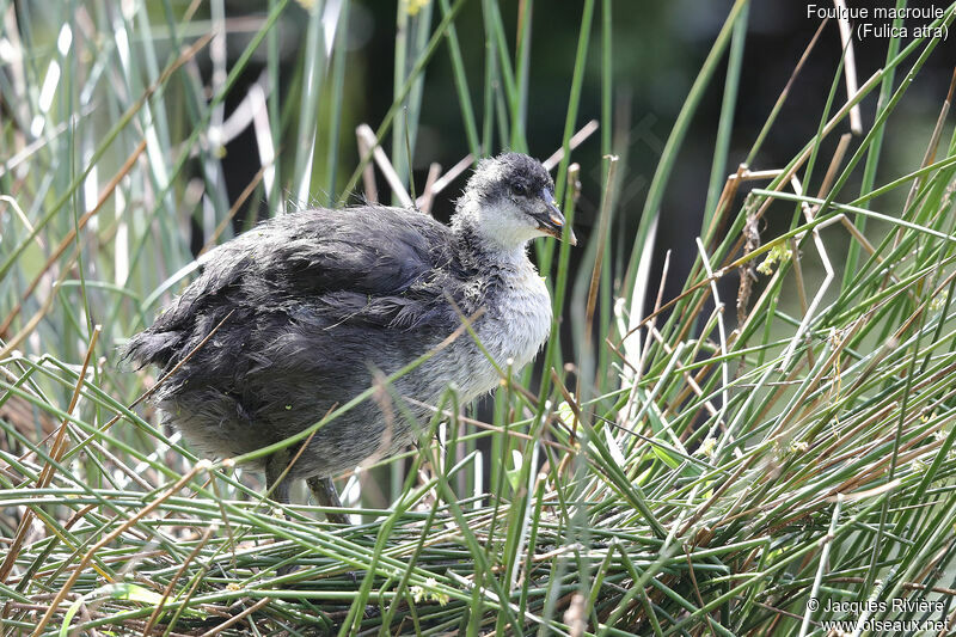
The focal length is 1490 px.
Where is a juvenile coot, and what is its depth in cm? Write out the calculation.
Pixel: (355, 322)
Opposite edges: (161, 408), (570, 228)
Apparent size = √((570 - 161)² + (408 - 228)²) = 447 px
Actual size ≈ 22.0 cm
Depth = focal length × actual size / apparent size = 1490 × 22.0 / 447 = 73.3 cm
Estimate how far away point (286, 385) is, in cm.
72.6
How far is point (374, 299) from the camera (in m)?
0.729
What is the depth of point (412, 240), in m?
0.753
